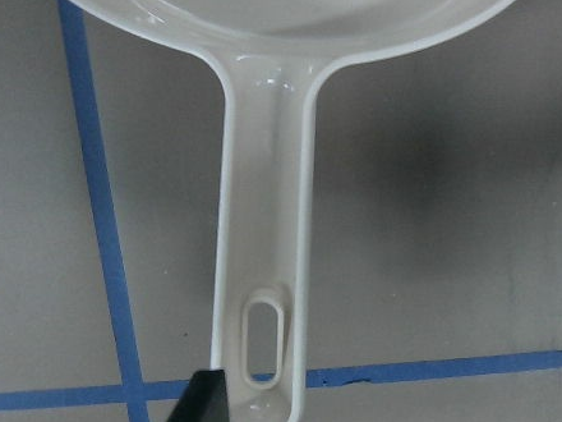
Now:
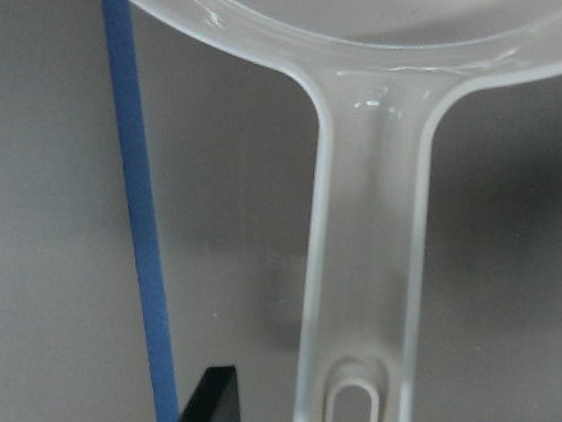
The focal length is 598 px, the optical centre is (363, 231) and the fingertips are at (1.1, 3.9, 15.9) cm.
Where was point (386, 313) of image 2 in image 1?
[289, 248]
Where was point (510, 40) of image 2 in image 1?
[400, 28]
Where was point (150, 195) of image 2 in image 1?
[105, 169]
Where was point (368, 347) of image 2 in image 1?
[275, 275]
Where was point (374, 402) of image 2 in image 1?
[280, 316]
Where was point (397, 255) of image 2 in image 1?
[292, 203]
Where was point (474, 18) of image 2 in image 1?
[369, 12]
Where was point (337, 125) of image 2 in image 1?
[240, 100]
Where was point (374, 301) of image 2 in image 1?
[278, 236]
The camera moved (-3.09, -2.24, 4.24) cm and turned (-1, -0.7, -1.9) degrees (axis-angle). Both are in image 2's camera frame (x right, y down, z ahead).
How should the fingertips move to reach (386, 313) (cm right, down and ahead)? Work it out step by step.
In image 1: (289, 248)
Lens distortion: small
Corrected for the turn = (289, 248) rotated by (1, 0.7, 1.9) degrees = (296, 235)
Shift in x = 296 - 386 = -90 px
Pixels from centre = 296 - 363 = -67 px
Depth = (focal length × move right - pixels from centre × move ahead) / shift = (598 × (-3.09) - (-67) × 4.24) / (-90) = (-1847.82 - (-284.08)) / (-90) = -1563.74 / (-90) = 17.4 cm
Right of the camera = (x - centre x) × depth / focal length = (386 - 363) × 17.4 / 598 = 0.7 cm
Down from the camera = (y - centre y) × depth / focal length = (313 - 231) × 17.4 / 598 = 2.4 cm
Offset = (right, down, depth) - fingertips = (0.7, 2.4, 17.4) - (1.1, 3.9, 15.9) = (-0.4, -1.5, 1.5) cm
Between the fingers? no
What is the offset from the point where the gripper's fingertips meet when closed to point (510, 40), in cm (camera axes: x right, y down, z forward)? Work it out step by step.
In image 1: (400, 28)
Lens distortion: small
Corrected for the turn = (400, 28) rotated by (1, 0.7, 1.9) degrees = (415, 18)
Shift in x = 415 - 510 = -95 px
Pixels from centre = 415 - 363 = 52 px
Depth = (focal length × move right - pixels from centre × move ahead) / shift = (598 × (-3.09) - 52 × 4.24) / (-95) = (-1847.82 - 220.48) / (-95) = -2068.3 / (-95) = 21.8 cm
Right of the camera = (x - centre x) × depth / focal length = (510 - 363) × 21.8 / 598 = 5.4 cm
Down from the camera = (y - centre y) × depth / focal length = (40 - 231) × 21.8 / 598 = -7.0 cm
Offset = (right, down, depth) - fingertips = (5.4, -7.0, 21.8) - (1.1, 3.9, 15.9) = (4.3, -10.9, 5.9) cm
Between the fingers? no
